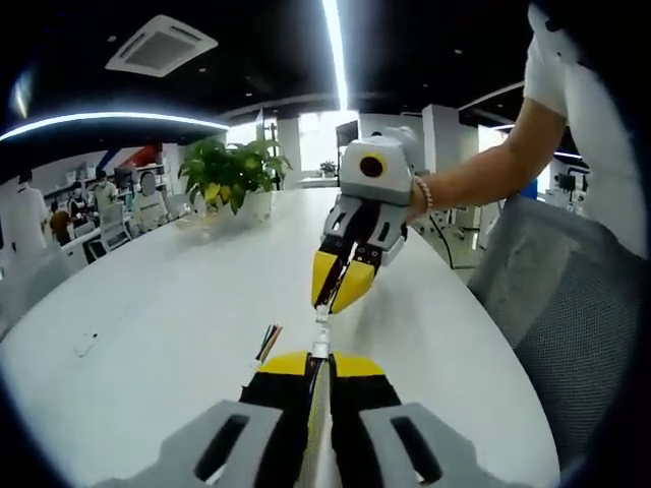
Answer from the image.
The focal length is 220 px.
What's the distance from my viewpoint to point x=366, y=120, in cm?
Approx. 468.8 centimetres
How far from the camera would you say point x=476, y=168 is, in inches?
Approx. 9.7 inches
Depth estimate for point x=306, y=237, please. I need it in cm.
Approx. 56.1 centimetres
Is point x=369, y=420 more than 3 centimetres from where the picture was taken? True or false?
True
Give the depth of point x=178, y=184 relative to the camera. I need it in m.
Approx. 5.187 metres
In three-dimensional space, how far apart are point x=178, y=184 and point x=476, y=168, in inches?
Approx. 275.8 inches
